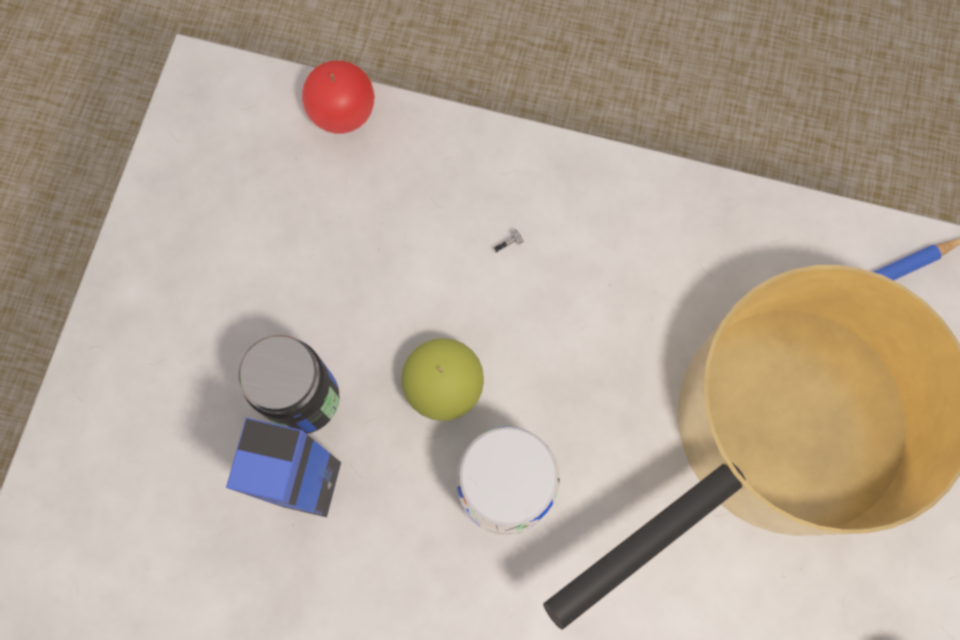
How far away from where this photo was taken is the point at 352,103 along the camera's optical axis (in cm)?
85.3

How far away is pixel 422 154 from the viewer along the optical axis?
89.6cm

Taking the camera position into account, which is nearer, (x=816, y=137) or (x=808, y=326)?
(x=808, y=326)

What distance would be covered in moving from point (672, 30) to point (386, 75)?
533 mm

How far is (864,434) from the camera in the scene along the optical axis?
2.716ft

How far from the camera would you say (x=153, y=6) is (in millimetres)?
1836

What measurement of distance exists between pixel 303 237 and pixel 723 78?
1.159 meters

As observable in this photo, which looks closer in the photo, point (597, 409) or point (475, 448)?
point (475, 448)

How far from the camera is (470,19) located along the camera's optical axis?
1828mm

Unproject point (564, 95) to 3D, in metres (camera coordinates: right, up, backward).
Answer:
(0.153, 0.407, -1.789)

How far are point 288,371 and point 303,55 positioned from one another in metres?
1.212

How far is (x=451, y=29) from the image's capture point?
1823 millimetres

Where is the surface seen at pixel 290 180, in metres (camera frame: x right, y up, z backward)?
(-0.171, 0.126, -0.890)

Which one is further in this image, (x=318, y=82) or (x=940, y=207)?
(x=940, y=207)

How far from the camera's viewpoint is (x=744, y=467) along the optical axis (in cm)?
82.1

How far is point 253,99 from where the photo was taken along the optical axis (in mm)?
910

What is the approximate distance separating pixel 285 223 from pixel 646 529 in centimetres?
41.7
